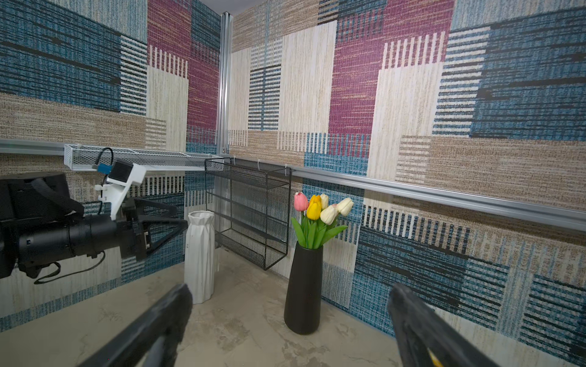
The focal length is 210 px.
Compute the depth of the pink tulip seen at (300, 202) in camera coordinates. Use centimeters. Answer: 51.8 cm from the camera.
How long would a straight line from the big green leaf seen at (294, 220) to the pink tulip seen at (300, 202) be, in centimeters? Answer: They're about 4.8 cm apart.
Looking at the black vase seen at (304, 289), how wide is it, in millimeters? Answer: Just about 86 mm.
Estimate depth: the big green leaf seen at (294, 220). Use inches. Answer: 20.6 in.
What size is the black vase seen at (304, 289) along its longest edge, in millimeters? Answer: 207 mm or so.
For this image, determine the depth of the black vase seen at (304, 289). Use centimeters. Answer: Roughly 51.8 cm.
